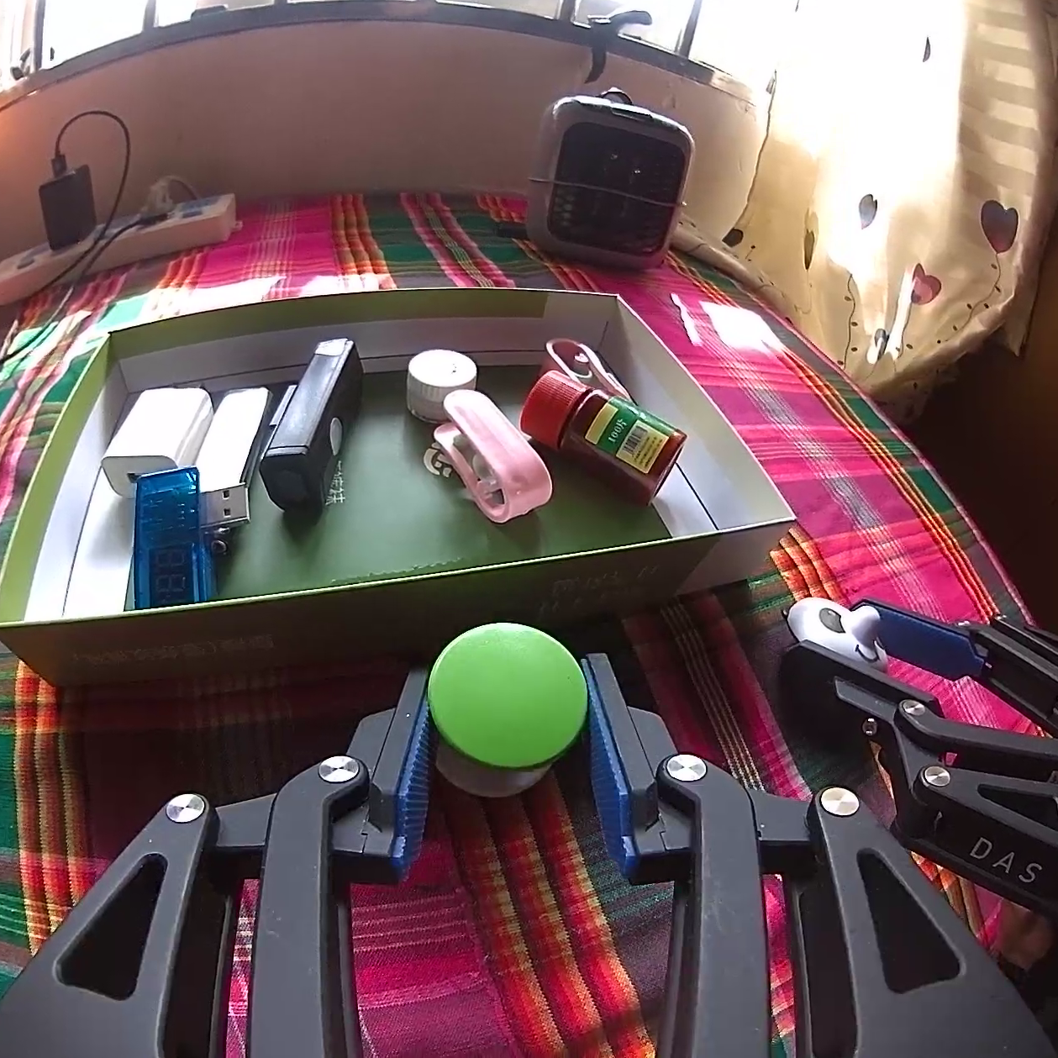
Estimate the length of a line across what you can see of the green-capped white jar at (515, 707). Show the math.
Real span ≈ 3.2 cm
Endpoints: (431, 719), (588, 697)
Span in pixels = √((588 - 431)² + (719 - 697)²) = 159 px
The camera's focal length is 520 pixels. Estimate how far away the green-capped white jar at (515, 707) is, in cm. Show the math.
Distance from the camera = focal length × real span / span in pixels = 520 × 3.2 / 159 = 10.5 cm
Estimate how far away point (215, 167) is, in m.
0.349
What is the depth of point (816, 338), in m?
0.470
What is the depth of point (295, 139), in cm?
35.9
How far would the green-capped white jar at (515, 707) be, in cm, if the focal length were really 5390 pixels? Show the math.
Distance from the camera = focal length × real span / span in pixels = 5390 × 3.2 / 159 = 108.5 cm
